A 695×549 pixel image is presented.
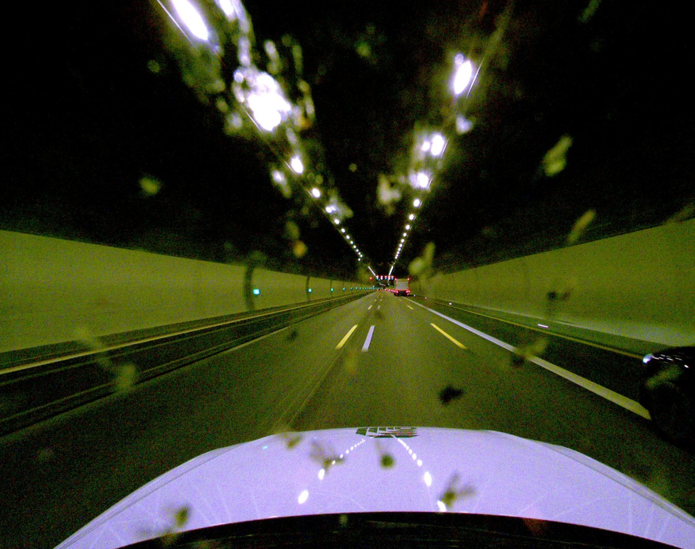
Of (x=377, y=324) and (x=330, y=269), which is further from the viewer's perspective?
(x=330, y=269)

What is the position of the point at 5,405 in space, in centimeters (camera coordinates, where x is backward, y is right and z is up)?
(-444, -374, -143)

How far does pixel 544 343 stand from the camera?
30.4ft

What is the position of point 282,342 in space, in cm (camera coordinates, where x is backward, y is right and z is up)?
(-1091, -182, -194)

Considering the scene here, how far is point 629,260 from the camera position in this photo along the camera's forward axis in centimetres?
1020

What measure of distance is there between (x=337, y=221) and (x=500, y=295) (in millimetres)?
15994

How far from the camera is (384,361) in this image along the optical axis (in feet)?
25.0

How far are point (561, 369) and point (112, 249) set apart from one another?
14237 mm

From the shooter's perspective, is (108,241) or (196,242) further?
(196,242)

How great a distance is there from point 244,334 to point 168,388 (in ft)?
16.9

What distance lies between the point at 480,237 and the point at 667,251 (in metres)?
14.0

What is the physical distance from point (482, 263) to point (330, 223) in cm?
1420

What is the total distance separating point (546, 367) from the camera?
6615 millimetres

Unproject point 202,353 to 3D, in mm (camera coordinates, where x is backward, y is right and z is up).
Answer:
(-8745, -3233, -1787)

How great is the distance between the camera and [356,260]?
74.3m

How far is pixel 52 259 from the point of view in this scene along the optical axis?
38.0ft

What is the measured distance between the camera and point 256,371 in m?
7.03

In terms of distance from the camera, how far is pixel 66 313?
39.1 ft

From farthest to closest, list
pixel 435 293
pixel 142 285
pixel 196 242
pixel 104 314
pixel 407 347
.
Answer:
pixel 435 293 → pixel 196 242 → pixel 142 285 → pixel 104 314 → pixel 407 347

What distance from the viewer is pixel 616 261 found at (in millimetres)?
10766

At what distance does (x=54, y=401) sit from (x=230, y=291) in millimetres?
19176

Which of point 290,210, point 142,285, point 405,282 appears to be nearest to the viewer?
point 142,285
